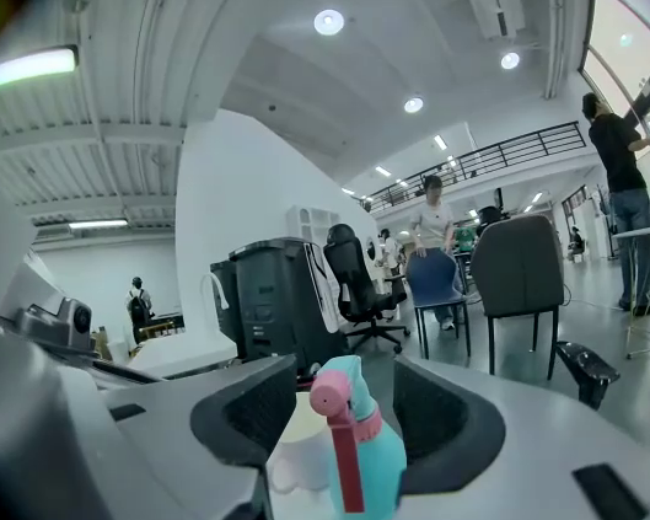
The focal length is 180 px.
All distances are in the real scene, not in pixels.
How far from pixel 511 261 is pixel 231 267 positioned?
1.95 meters

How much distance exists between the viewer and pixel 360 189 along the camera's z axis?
756.3 centimetres

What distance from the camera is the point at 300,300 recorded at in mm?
1264

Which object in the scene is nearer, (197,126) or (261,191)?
(197,126)

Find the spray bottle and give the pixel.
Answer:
(364, 466)

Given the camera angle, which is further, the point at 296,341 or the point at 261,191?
the point at 261,191

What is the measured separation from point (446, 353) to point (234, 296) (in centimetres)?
181.8

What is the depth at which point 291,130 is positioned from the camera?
17.966ft

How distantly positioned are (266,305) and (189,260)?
0.69 meters

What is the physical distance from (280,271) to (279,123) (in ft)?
19.42

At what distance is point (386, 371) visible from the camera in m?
1.11

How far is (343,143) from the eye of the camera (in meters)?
6.27

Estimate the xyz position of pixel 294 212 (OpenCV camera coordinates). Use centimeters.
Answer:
(-47.4, -73.4, 280.6)

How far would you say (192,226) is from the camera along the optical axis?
1298 millimetres

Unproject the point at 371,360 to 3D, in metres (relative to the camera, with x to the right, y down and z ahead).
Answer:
(0.362, 0.805, 1.325)

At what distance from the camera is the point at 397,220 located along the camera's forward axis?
19.587ft

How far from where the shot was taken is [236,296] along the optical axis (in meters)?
1.61

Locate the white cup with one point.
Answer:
(295, 473)
